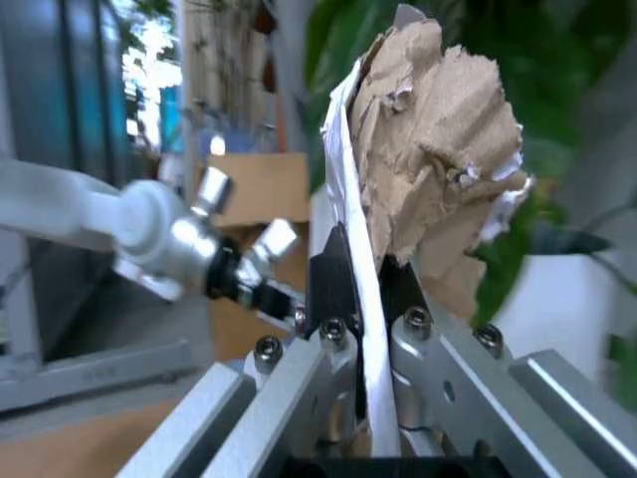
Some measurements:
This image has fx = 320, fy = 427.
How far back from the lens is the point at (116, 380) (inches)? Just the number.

39.7

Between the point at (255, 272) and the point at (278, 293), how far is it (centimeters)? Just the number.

3.7

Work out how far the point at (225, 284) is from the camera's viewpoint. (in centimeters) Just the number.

42.6

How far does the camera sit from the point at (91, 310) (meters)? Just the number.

1.403

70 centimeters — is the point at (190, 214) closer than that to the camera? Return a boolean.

true

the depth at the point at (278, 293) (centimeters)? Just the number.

43.3

